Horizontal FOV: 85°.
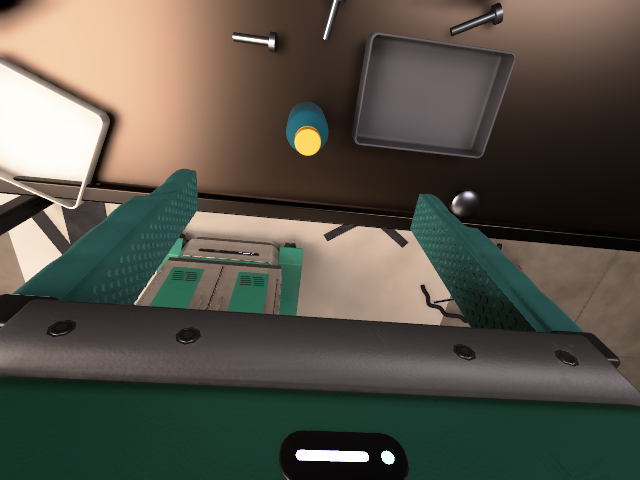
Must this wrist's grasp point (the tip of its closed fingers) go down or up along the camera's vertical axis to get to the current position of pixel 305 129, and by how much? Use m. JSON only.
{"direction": "up", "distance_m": 0.090}

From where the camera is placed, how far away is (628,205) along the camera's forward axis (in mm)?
562

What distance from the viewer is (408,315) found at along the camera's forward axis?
164.8cm

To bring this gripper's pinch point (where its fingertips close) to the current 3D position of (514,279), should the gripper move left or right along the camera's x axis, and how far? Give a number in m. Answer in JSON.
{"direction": "right", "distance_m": 0.078}

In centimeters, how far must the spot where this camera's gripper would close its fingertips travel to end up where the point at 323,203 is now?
33.3

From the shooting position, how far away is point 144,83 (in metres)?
0.448

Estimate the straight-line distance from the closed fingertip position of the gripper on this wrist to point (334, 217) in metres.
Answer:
0.323

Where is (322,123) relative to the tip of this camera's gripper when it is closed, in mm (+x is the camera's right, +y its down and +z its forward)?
(9, -109, 189)

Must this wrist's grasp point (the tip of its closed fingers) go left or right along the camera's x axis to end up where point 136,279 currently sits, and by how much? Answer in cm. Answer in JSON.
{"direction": "left", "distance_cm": 6.1}

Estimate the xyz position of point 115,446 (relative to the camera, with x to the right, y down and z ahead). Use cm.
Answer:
(-2.9, 2.9, 4.9)

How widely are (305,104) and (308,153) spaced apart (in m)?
0.106

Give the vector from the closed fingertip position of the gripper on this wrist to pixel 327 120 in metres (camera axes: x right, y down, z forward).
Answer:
(0.017, -0.141, 0.273)

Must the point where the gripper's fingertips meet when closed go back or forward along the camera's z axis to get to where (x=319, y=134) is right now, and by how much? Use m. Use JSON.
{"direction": "forward", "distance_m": 0.161}

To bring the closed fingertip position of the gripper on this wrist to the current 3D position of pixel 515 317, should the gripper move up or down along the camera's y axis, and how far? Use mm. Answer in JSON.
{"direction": "down", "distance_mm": 48}

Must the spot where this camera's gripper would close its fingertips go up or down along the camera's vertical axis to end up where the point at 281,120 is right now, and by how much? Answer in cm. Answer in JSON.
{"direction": "up", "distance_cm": 14.0}

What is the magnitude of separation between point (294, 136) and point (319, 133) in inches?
1.11

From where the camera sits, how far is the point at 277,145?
493 mm

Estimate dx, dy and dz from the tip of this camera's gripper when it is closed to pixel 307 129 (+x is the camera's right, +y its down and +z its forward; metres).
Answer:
(-0.006, -0.090, 0.150)

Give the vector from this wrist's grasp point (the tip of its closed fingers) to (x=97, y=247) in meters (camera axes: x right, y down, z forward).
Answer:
(-0.066, 0.025, -0.094)
